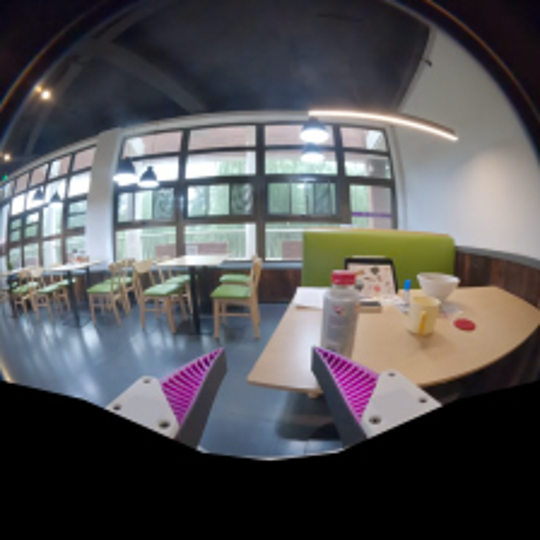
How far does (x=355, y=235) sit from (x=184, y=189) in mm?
2787

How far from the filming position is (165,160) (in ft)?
9.52

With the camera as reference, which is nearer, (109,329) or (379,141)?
(109,329)

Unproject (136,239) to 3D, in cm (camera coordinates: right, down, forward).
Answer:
(-228.9, -49.1, 301.3)

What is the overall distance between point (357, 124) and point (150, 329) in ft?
14.74

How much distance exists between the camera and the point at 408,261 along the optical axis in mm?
1271

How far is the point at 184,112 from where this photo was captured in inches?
98.50

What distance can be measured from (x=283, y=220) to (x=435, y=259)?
2321mm

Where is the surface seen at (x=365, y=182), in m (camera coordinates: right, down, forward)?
(1.586, -1.467, 3.093)

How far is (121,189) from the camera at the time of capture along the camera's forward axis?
2766mm

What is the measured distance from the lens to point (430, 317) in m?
0.43

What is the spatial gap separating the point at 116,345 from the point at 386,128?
5152 mm

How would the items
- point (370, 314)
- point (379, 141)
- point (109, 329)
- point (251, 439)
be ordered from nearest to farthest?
point (370, 314)
point (251, 439)
point (109, 329)
point (379, 141)

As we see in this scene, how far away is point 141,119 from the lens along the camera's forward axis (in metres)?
2.31

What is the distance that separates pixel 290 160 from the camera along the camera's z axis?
3.07 meters

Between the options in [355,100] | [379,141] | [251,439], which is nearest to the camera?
[251,439]

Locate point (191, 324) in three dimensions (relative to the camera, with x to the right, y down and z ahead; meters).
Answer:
(-0.937, 0.651, 2.297)

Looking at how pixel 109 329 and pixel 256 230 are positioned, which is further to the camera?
pixel 256 230

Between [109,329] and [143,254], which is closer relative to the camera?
[109,329]

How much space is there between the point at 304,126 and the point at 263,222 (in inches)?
64.77

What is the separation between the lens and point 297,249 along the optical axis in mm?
3271

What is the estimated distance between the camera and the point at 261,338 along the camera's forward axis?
2.04 m

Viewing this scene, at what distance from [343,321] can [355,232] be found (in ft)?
3.74
